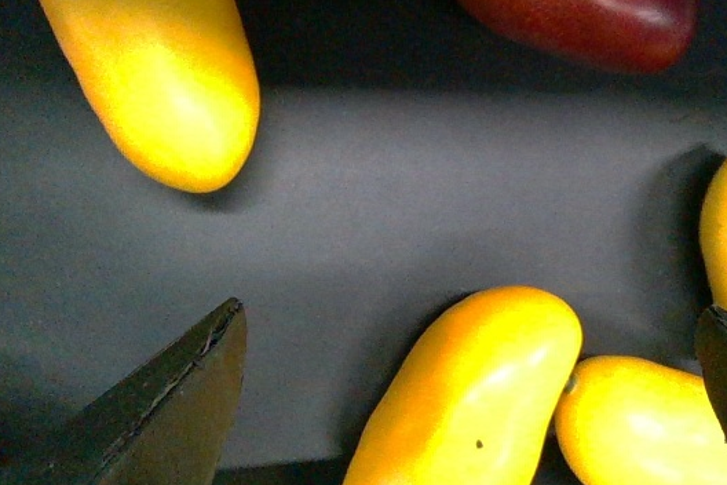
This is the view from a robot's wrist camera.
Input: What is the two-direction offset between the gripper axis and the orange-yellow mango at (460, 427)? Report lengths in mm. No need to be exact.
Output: 3 mm to the right; 84 mm down
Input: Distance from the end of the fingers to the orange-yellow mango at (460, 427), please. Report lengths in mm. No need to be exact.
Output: 93 mm
